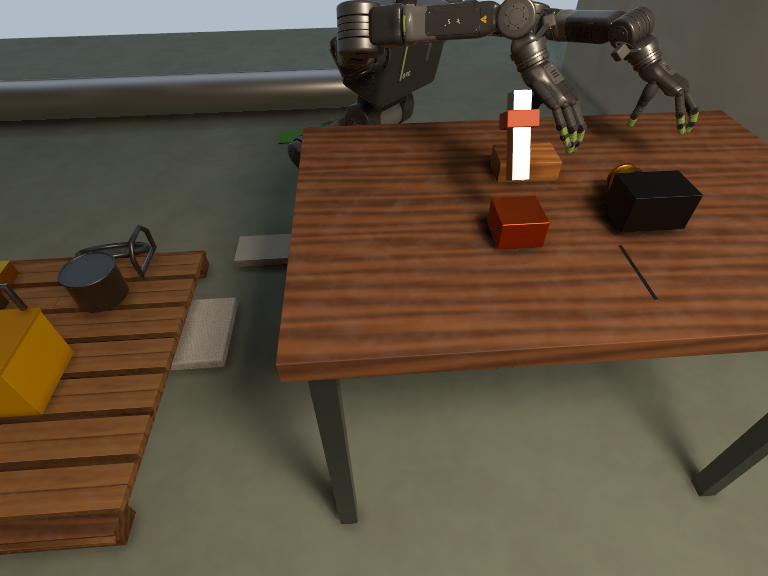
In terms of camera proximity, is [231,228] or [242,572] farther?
[231,228]

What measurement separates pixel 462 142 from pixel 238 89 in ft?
8.05

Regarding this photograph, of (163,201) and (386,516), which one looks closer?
(386,516)

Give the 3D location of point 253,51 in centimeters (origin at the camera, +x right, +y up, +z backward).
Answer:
(-120.1, 217.7, -420.7)

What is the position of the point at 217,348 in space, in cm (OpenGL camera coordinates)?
(-63.1, -22.9, -173.3)

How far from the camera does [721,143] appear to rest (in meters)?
1.18

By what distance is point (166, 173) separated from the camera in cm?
272.1

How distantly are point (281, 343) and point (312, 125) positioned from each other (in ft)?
8.89

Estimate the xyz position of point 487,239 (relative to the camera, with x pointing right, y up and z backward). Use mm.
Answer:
(207, 97, -916)

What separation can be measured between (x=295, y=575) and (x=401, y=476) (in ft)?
1.31

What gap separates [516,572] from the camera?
4.085ft

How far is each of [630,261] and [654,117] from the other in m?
0.67

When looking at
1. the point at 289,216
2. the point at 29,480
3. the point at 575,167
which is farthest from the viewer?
the point at 289,216

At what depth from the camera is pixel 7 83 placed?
306.1 centimetres

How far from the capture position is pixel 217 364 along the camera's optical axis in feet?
5.61

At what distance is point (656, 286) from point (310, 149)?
84.8 centimetres

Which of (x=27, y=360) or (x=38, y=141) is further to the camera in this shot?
(x=38, y=141)

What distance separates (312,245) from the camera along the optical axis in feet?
2.98

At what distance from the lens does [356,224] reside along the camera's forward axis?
3.136 ft

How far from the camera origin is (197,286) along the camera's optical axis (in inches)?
80.39

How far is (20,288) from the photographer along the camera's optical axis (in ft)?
6.15

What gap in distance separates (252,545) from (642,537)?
1111 millimetres

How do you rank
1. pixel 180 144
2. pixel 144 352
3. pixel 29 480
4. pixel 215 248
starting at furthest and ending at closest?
pixel 180 144, pixel 215 248, pixel 144 352, pixel 29 480
